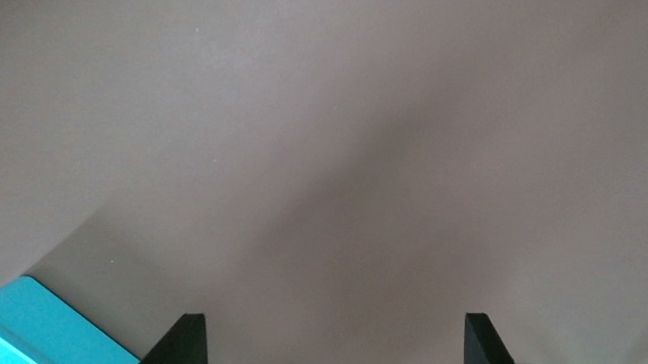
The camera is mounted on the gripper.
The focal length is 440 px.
How would the gripper need to translate, in its own coordinates, for its tips to touch the tray located at (44,330)? Answer in a sentence.
31.9 centimeters to the left, 14.2 centimeters down and 26.9 centimeters forward to get there.
